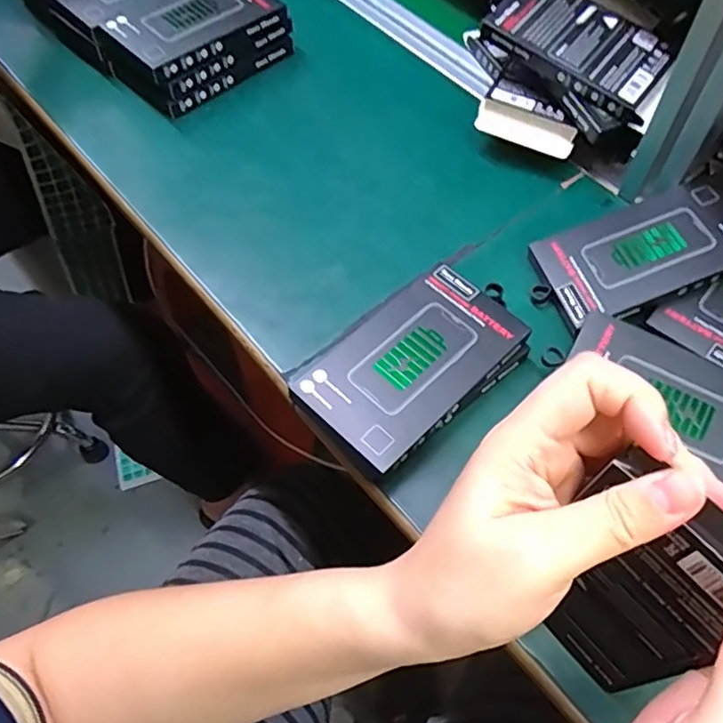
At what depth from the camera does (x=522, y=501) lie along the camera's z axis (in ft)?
0.632

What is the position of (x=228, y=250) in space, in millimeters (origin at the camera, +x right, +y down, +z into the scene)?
(-95, -79, 441)

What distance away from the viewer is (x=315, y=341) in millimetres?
387

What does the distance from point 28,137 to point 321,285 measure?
1.854ft

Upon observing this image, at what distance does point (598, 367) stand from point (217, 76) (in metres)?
0.448

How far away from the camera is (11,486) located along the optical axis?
1.056m

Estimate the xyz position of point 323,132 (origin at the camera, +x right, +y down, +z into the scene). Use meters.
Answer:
(-0.030, -0.187, 0.503)

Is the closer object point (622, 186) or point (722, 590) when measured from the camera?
point (722, 590)

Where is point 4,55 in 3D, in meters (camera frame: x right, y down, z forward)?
(-0.383, -0.327, 0.691)

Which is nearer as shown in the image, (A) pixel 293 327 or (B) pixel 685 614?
(B) pixel 685 614

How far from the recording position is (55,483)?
42.51 inches

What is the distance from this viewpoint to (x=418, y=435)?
1.053 ft

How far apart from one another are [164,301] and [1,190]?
0.776 ft

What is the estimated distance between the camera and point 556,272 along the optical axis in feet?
1.303

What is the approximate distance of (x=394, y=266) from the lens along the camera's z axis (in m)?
0.419

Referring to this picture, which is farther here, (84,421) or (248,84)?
(84,421)

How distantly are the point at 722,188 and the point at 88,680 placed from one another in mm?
475

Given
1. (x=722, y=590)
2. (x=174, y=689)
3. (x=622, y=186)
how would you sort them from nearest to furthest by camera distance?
(x=722, y=590)
(x=174, y=689)
(x=622, y=186)

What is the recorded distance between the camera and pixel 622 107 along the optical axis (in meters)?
0.425

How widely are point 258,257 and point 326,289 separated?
0.189 ft

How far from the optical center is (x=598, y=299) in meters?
0.377

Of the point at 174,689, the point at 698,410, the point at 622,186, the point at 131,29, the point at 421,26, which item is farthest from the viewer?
the point at 421,26

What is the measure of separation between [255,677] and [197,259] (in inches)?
11.74
